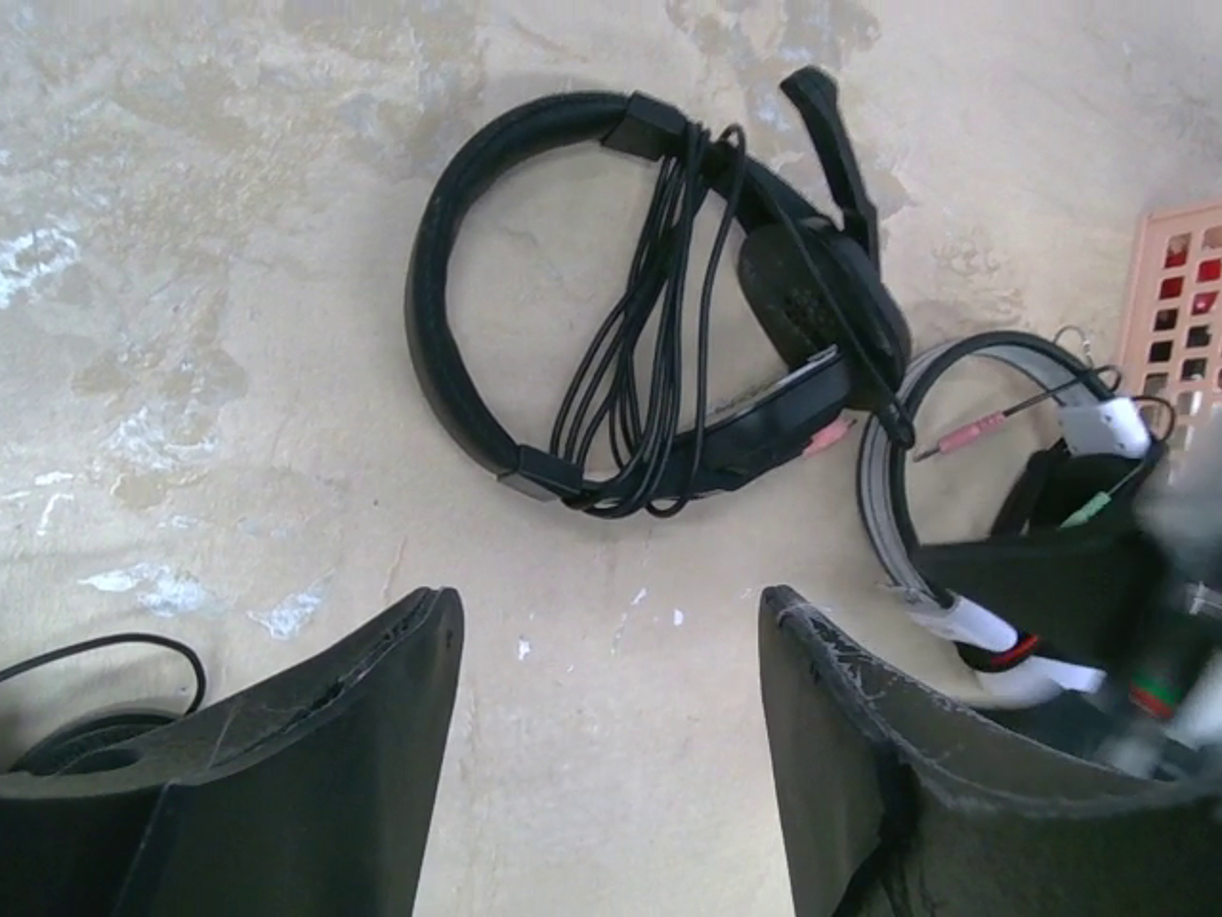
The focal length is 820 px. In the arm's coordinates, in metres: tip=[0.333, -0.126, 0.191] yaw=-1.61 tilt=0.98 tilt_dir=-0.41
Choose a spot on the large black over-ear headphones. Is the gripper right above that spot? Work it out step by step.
Large black over-ear headphones: at (810, 258)
Spot straight below the gripper: (397, 555)
Offset right in the image ≈ 0.144 m
Offset up in the image ≈ 0.117 m
Image right, in the arm's axes = (cos(yaw), sin(yaw)) = (cos(-1.61), sin(-1.61)) = (-0.039, -0.999)
Image up, in the arm's axes = (-sin(yaw), cos(yaw)) = (0.999, -0.039)
Move = offset right × image right + offset up × image up = 0.144 × (-0.039, -0.999) + 0.117 × (0.999, -0.039) = (0.111, -0.148) m
Target = tip + move = (0.333, -0.126) + (0.111, -0.148) = (0.444, -0.274) m
Length of the move = √(0.111² + (-0.148)²) = 0.185 m
Lined up (within 0.02 m)? 0.185 ≥ 0.02, so no
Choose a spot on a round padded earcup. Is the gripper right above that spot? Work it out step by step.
Round padded earcup: at (804, 329)
Spot straight below the gripper: (397, 555)
Offset right in the image ≈ 0.153 m
Offset up in the image ≈ 0.093 m
Image right, in the arm's axes = (cos(yaw), sin(yaw)) = (cos(-1.61), sin(-1.61)) = (-0.039, -0.999)
Image up, in the arm's axes = (-sin(yaw), cos(yaw)) = (0.999, -0.039)
Move = offset right × image right + offset up × image up = 0.153 × (-0.039, -0.999) + 0.093 × (0.999, -0.039) = (0.087, -0.156) m
Target = tip + move = (0.333, -0.126) + (0.087, -0.156) = (0.420, -0.282) m
Length of the move = √(0.087² + (-0.156)²) = 0.179 m
Lined up (within 0.02 m)? 0.179 ≥ 0.02, so no
